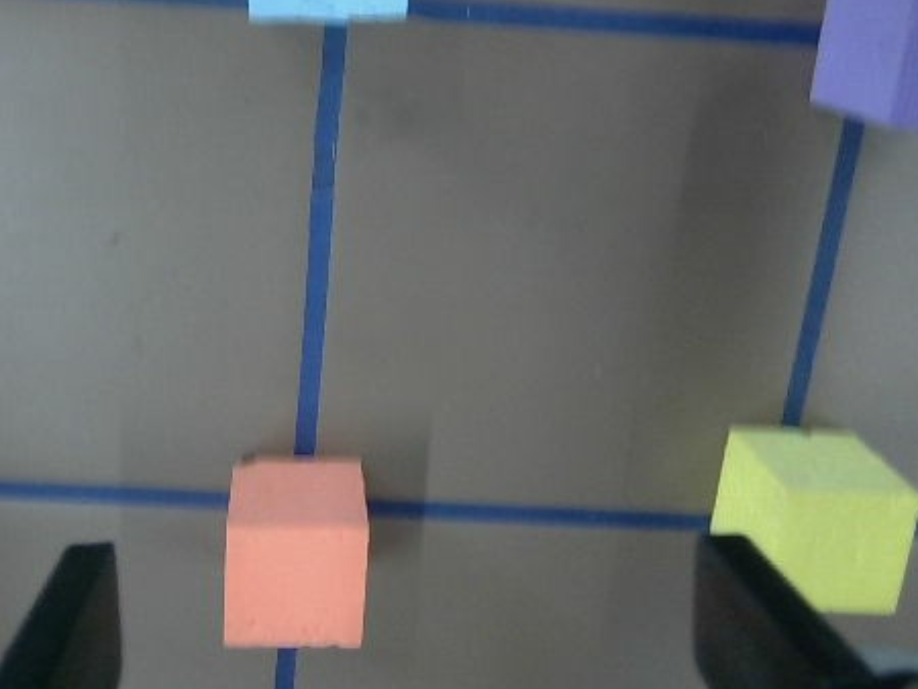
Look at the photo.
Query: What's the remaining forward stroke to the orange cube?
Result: 24.0 cm
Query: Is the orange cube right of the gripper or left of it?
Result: Left
